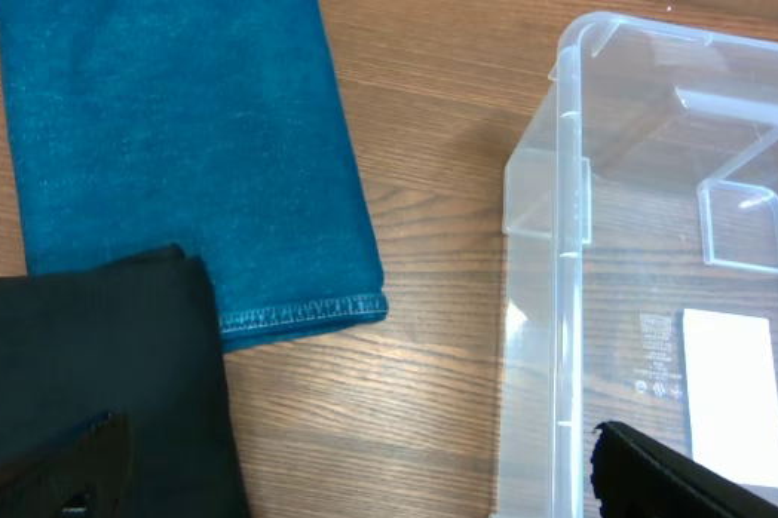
**The blue cloth at (177, 131) is on the left or the right of the end effector?
(A) right
(B) left**
B

**Before grasping the black cloth at (76, 343), should you move the gripper right?
(A) No
(B) Yes**
A

**vertical offset of the blue cloth at (177, 131) from the tool axis in the gripper's frame, in mm?**
up: 13 millimeters

**Measured only along the gripper's pointing direction, how far away from the fingertips is the blue cloth at (177, 131)?
(A) 260 millimeters
(B) 1983 millimeters
(C) 1007 millimeters
(D) 511 millimeters**
A

**Along the tool's pointing axis, how far past the tip is the black cloth at (76, 343)?
(A) 261 millimeters
(B) 77 millimeters
(C) 42 millimeters
(D) 142 millimeters**
D

